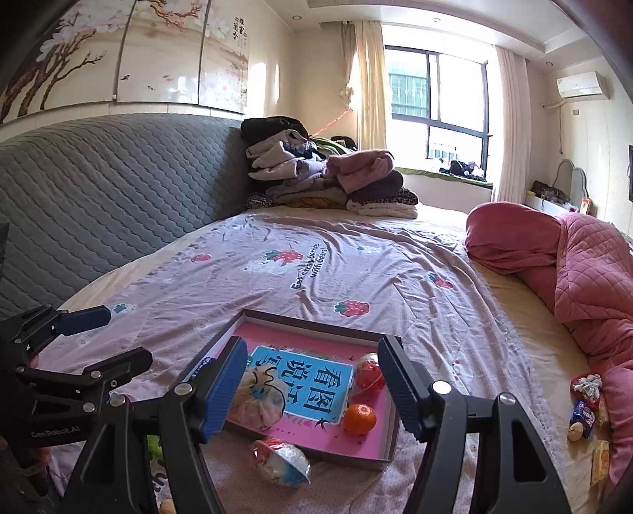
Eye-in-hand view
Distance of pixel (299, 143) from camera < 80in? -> yes
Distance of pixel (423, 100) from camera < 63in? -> no
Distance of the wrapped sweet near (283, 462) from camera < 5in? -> no
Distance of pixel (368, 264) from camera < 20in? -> no
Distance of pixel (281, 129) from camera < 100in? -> yes
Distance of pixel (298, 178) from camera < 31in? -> no
